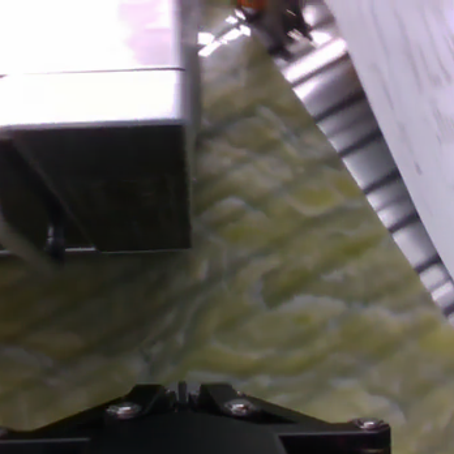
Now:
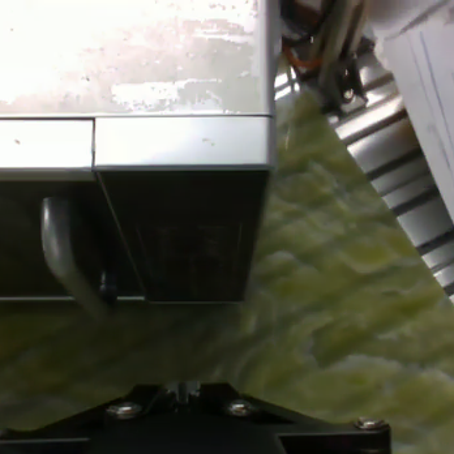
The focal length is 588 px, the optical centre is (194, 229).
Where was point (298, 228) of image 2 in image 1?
[247, 174]
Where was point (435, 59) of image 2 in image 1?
out of view
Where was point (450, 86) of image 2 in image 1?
[393, 24]
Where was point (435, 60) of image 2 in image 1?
out of view
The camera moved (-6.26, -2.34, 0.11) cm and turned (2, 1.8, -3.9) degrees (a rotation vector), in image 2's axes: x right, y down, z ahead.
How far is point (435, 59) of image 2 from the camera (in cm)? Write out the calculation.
Same point in image 1: out of view, so can't triangulate
Depth ≈ 56.4 cm
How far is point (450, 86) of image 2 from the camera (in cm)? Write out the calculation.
Same point in image 1: (393, 24)
Lens distortion: small
Corrected for the turn = (393, 24) rotated by (-2, -1.8, 3.9) degrees = (383, 62)
Disparity in x = 383 - 450 = -67 px
Pixels from centre = 383 - 194 = 189 px
Depth = (focal length * move right - pixels from centre * move ahead) / disparity = (588 * (-6.26) - 189 * 0.11) / (-67) = (-3680.88 - 20.79) / (-67) = -3701.67 / (-67) = 55.2 cm
